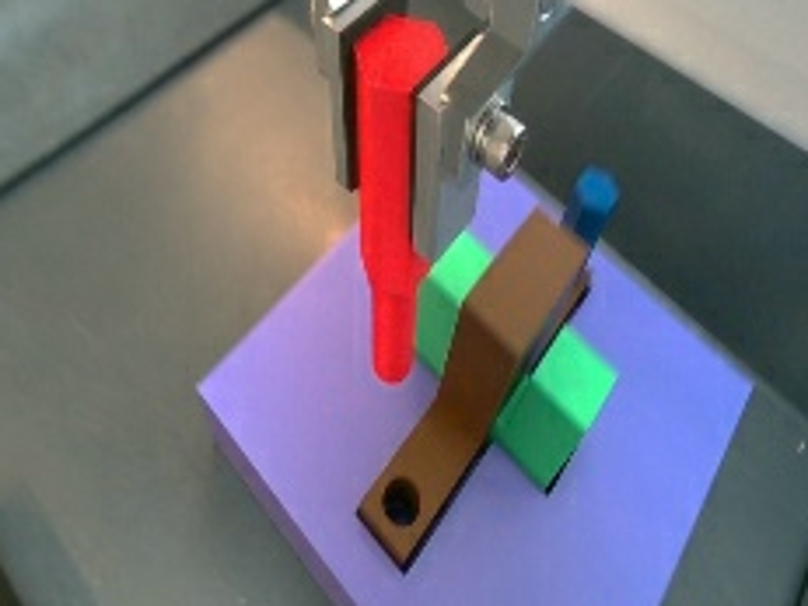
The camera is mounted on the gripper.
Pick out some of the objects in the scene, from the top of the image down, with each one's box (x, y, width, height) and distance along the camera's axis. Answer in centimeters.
brown bracket: [357, 210, 231, 361]; 23.8 cm
green block: [416, 231, 200, 259]; 25.4 cm

